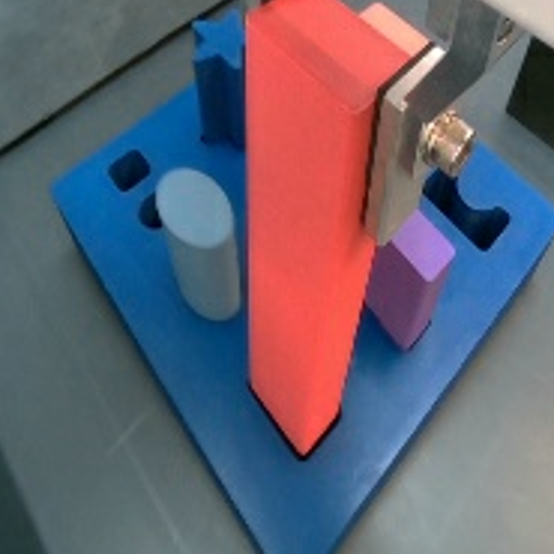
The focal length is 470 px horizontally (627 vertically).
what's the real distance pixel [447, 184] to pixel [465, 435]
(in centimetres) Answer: 11.8 centimetres
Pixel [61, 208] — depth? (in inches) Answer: 11.3 inches
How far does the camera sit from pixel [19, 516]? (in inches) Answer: 10.1 inches
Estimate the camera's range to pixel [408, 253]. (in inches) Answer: 8.2 inches
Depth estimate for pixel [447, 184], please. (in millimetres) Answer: 297 millimetres
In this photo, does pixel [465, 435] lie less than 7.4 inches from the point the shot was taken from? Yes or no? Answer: No
